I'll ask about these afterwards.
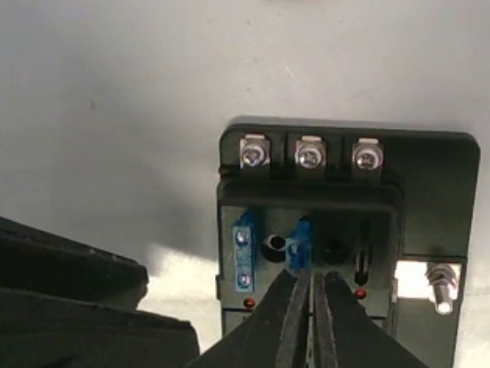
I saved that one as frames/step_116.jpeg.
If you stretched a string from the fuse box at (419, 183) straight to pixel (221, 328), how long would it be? That's roughly 80 mm.
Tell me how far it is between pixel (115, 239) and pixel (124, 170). About 23 mm, straight-line.
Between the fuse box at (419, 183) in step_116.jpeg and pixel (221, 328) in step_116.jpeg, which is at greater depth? Pixel (221, 328) in step_116.jpeg is deeper.
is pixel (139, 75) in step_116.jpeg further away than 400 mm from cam no
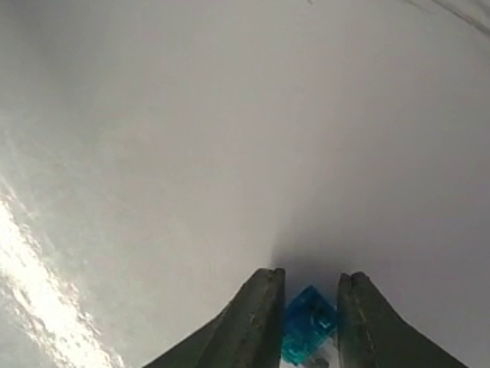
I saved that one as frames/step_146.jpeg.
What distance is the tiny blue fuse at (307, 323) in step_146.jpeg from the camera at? Its depth is about 148 mm.
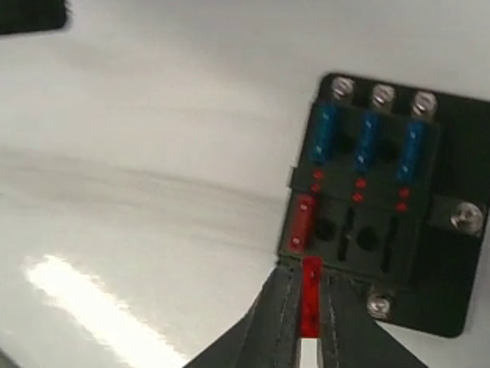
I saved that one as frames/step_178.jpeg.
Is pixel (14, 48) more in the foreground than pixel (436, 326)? no
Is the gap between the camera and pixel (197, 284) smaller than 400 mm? yes
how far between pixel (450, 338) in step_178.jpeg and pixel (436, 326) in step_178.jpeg 8 mm
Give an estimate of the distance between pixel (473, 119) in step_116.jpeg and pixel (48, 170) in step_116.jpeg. About 122 mm.
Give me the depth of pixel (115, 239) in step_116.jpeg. I'd estimate 192 mm.
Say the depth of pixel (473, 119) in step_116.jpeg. Close to 160 mm.
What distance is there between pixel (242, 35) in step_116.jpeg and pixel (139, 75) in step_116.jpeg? They're about 31 mm apart.
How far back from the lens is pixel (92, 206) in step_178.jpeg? 251 mm or so.
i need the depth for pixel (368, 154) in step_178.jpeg About 199 mm.
